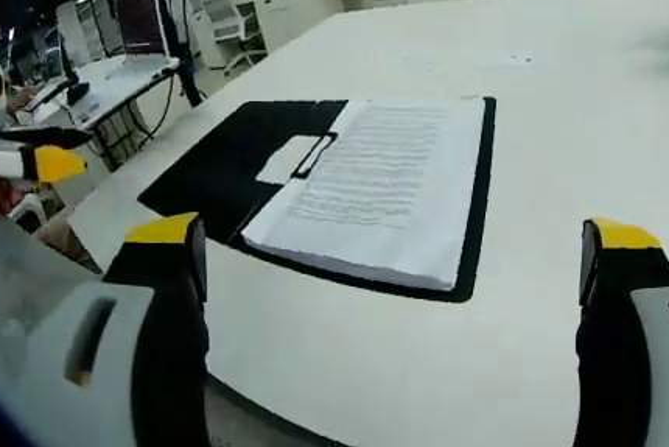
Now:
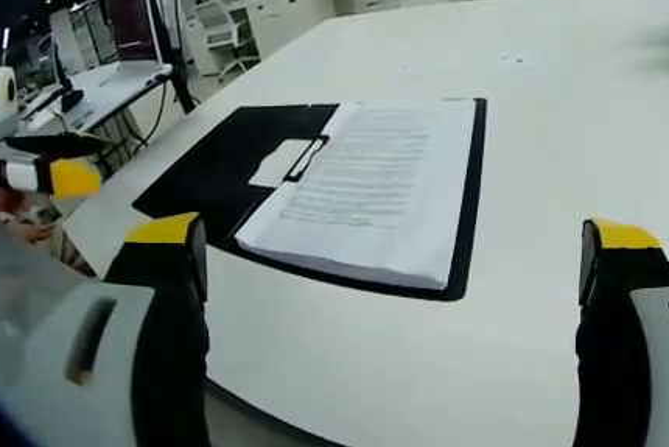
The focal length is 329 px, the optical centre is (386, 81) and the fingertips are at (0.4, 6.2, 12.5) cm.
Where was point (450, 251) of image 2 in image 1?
[458, 252]
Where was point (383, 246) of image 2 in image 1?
[391, 246]
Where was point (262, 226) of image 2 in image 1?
[269, 224]
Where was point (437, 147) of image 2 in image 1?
[446, 146]
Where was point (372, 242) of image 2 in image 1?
[380, 241]
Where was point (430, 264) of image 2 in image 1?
[438, 265]
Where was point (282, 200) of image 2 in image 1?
[289, 197]
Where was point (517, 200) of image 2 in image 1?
[525, 201]
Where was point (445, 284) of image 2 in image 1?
[453, 285]
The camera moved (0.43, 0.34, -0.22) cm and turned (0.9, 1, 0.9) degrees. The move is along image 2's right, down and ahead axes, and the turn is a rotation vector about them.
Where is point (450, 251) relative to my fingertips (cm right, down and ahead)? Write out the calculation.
Same point in image 1: (458, 252)
Lens distortion: too large to triangulate
Depth by eye ≈ 24.0 cm
Right of the camera ≈ 5.2 cm
Down from the camera ≈ 13.9 cm
From the fingertips = (right, down, depth) - fingertips = (5.2, 13.9, 24.0) - (0.4, 6.2, 12.5) = (4.8, 7.7, 11.5) cm
Would closing now pinch that exact spot? no
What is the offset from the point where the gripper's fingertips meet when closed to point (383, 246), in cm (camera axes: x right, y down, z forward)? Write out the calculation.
Same point in image 1: (391, 246)
Lens distortion: too large to triangulate
Depth by eye ≈ 25.8 cm
Right of the camera ≈ -0.3 cm
Down from the camera ≈ 14.2 cm
From the fingertips = (right, down, depth) - fingertips = (-0.3, 14.2, 25.8) - (0.4, 6.2, 12.5) = (-0.7, 8.0, 13.3) cm
Would closing now pinch that exact spot? no
